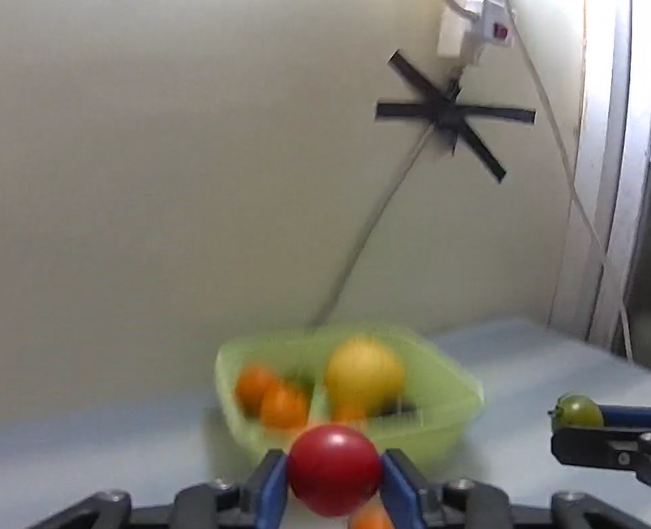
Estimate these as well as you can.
Question: Estimate depth: the spot at 389,25. Measure in centimeters.
Answer: 47.3

Question: How far off is the spot at 124,181 from whoever took this picture in centimeters?
Answer: 39.7

Question: How far does the spot at 451,249 sit from the spot at 124,181 in centimeters?
Answer: 37.5

Question: Report the point-to-point distance between the spot at 214,77 and the spot at 65,26. Measure in centimeters.
Answer: 13.9

Question: How far apart, point to point, are the spot at 204,192 and the spot at 225,309 in centimeters?
Answer: 11.4

Question: the depth at the spot at 204,192 in centimeters?
Answer: 43.4

